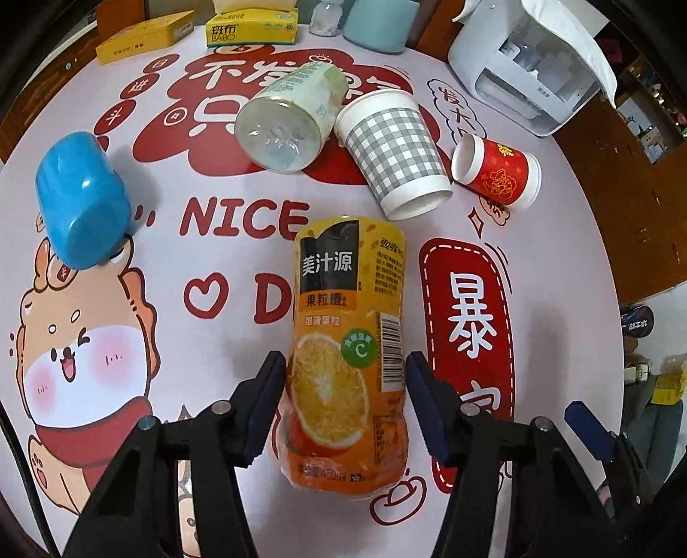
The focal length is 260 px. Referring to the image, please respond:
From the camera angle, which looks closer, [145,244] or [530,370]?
[145,244]

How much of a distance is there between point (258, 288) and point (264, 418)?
91 millimetres

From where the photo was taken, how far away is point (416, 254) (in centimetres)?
19.4

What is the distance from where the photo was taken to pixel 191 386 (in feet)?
0.43

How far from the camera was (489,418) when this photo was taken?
69mm

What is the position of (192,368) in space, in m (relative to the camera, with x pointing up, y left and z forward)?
(-0.046, 0.088, 0.134)

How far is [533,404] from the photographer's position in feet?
0.62

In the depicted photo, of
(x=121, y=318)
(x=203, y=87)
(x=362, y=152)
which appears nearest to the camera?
(x=121, y=318)

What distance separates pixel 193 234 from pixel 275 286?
69 millimetres

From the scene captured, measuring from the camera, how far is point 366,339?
0.338 ft

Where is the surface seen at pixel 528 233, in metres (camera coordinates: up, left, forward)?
(0.069, -0.221, 0.250)

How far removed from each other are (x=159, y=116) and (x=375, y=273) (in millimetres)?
266

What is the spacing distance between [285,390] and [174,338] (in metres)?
0.08

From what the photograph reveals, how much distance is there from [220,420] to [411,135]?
0.604ft

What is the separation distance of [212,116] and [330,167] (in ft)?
0.43

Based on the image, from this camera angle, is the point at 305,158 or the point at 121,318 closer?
the point at 121,318

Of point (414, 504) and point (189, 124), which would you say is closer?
point (414, 504)

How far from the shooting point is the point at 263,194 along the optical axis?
0.18m

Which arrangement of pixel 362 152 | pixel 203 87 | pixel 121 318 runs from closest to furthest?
pixel 121 318
pixel 362 152
pixel 203 87

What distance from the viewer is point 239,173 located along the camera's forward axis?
176 millimetres

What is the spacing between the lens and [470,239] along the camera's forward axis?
0.22m

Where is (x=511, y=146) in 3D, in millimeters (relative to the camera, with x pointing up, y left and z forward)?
(232, -271, 310)

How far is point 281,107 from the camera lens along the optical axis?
0.13 m
